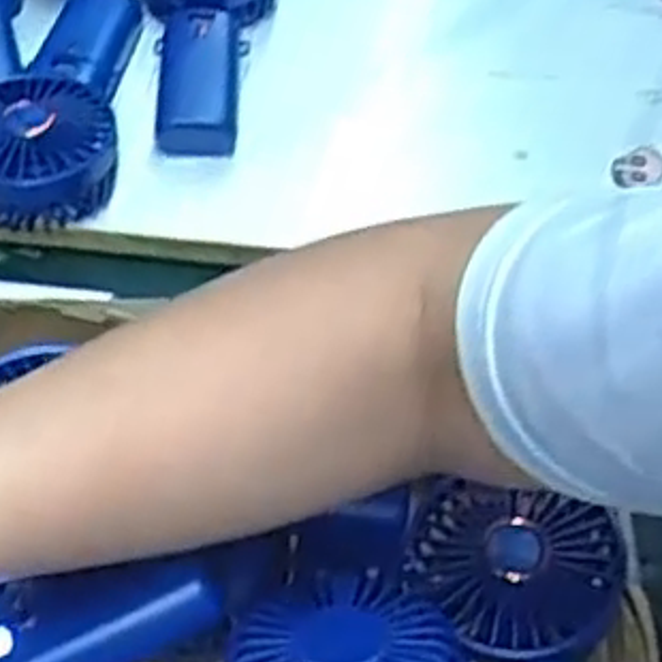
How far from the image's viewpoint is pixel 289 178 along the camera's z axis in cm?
103.2

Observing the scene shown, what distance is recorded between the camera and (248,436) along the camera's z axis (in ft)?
1.310

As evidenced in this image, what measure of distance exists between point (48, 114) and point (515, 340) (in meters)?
0.348

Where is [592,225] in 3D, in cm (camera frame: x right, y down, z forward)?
(7.5, -3.0, 37.0)

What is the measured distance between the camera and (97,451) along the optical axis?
1.265ft

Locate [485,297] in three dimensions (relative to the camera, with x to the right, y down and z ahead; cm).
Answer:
(4.5, -0.9, 37.4)

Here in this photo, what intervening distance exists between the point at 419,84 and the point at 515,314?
70.2 cm

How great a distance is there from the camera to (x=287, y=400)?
1.299 feet

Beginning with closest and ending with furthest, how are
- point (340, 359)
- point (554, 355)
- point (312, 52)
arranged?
1. point (554, 355)
2. point (340, 359)
3. point (312, 52)

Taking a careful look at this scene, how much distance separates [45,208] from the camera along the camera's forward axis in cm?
63.4

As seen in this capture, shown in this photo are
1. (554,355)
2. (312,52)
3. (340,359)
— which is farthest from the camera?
(312,52)

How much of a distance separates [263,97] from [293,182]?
0.097m

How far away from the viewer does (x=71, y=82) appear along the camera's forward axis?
65.9 cm

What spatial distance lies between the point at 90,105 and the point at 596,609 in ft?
1.183

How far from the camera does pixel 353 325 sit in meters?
0.394

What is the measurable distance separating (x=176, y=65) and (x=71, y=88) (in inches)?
2.38

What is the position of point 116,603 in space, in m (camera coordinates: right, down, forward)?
(-0.078, 0.099, 0.454)

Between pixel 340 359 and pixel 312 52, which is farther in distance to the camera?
pixel 312 52

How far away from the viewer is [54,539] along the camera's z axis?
1.298 feet

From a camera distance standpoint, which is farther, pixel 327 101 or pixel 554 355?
pixel 327 101

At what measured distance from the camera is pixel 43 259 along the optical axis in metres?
0.665

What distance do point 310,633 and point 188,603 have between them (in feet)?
0.154
